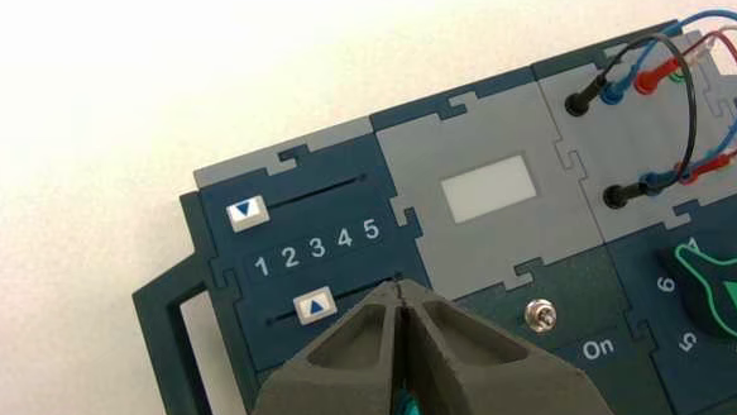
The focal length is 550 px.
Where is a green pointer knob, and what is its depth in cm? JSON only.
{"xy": [731, 287], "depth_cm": 27.8}
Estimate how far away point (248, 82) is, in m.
0.389
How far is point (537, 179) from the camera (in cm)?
30.2
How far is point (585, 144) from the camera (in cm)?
30.7
